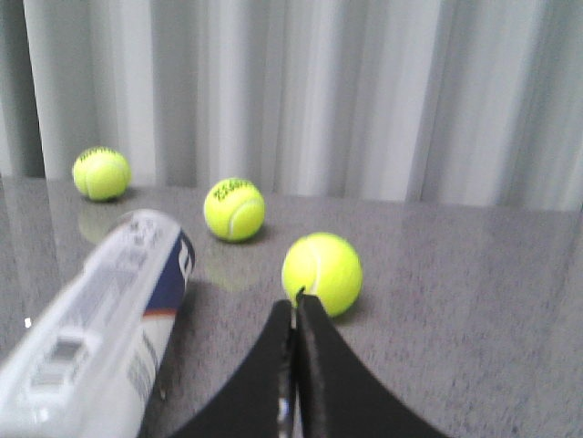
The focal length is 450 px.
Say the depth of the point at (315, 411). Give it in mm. Approximately 71 millimeters.
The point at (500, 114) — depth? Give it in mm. Approximately 652 millimeters.
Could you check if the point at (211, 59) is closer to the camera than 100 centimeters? Yep.
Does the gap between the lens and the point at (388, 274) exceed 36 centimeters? Yep.
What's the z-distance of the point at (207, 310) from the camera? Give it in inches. Approximately 14.8 inches.
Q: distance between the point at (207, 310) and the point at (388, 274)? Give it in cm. Approximately 18.9 centimeters.
